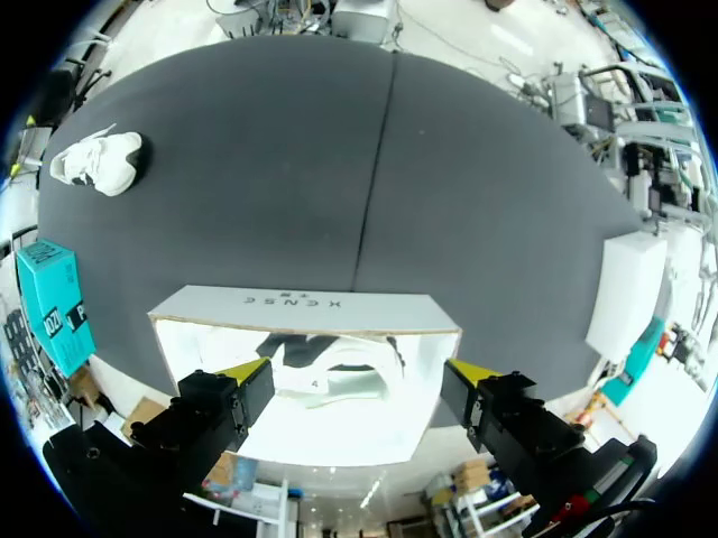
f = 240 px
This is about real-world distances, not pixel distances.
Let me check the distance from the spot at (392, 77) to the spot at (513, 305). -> About 41.4 cm.
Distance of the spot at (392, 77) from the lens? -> About 23.7 cm.
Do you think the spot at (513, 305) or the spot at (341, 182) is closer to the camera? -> The spot at (341, 182).
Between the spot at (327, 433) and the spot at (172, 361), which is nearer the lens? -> The spot at (172, 361).
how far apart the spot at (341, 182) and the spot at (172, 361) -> About 33.8 cm.
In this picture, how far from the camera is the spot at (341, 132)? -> About 25.8 cm.
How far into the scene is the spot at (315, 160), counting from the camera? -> About 26.6 cm.
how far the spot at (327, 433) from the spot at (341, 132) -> About 42.1 cm.
